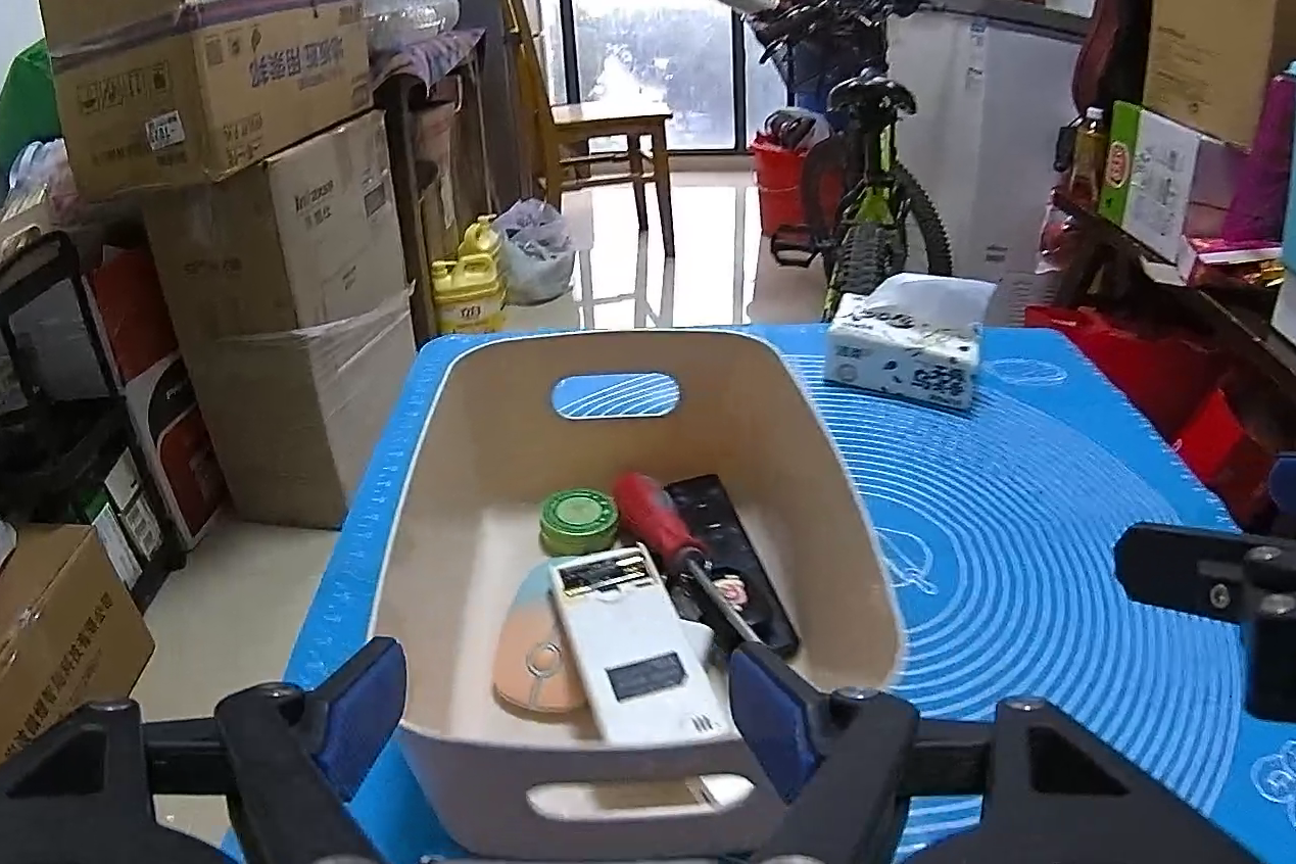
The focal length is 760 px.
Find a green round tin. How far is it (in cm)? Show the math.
Location: (577, 517)
Endpoints: (539, 525), (618, 519)
Apparent size = √((618 - 539)² + (525 - 519)²) = 79 px
Physical size ≈ 4.9 cm
Depth = focal length × physical size / apparent size = 760 × 4.9 / 79 = 47.1 cm
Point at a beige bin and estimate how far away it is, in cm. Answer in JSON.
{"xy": [848, 510], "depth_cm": 32.5}
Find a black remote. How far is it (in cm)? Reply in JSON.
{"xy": [725, 520], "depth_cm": 46.5}
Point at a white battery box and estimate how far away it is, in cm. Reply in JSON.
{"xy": [633, 648], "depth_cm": 34.8}
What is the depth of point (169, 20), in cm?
68.9
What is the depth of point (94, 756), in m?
0.077
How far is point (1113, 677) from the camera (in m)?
0.347
